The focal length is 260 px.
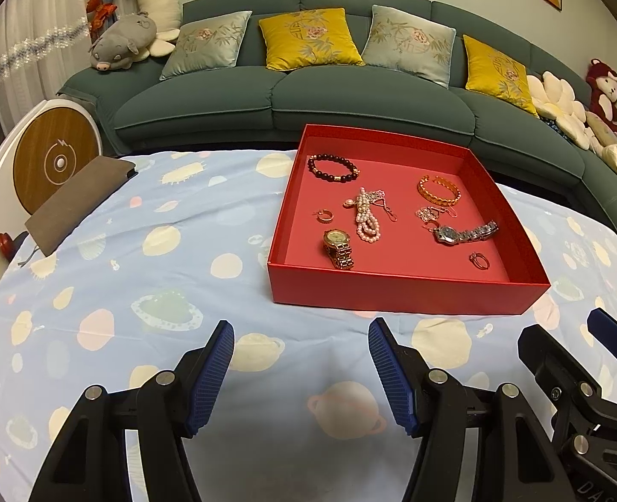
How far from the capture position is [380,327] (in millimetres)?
101

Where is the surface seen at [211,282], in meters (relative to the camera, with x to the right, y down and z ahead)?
(-0.083, 0.027, 0.216)

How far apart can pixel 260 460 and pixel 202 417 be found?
0.324 ft

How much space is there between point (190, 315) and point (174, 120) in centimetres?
88.4

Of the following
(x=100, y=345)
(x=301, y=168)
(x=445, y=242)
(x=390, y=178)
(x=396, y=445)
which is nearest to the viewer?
(x=396, y=445)

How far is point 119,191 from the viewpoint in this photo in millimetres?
316

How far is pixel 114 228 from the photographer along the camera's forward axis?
0.261 m

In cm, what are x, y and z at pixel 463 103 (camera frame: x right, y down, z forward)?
(56.4, -53.7, 73.1)

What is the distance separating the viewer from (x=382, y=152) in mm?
337

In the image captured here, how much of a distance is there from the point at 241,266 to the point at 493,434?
21.6cm

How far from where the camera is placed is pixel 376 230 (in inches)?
9.74

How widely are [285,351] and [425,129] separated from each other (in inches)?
32.69

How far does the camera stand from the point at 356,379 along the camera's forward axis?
0.539 ft

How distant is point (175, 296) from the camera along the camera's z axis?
0.669ft

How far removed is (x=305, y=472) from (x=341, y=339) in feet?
0.322

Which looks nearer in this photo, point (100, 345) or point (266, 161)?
point (100, 345)

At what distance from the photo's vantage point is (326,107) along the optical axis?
74.1 centimetres

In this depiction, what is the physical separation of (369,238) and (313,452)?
0.188 metres

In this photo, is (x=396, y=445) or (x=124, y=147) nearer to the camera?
(x=396, y=445)

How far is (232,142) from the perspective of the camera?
94.3 centimetres

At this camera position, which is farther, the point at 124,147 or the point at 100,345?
the point at 124,147

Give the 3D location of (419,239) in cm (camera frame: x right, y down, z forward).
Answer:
(11.4, -1.2, 25.3)

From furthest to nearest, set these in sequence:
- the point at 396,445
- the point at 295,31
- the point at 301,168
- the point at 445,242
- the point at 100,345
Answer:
1. the point at 295,31
2. the point at 301,168
3. the point at 445,242
4. the point at 100,345
5. the point at 396,445
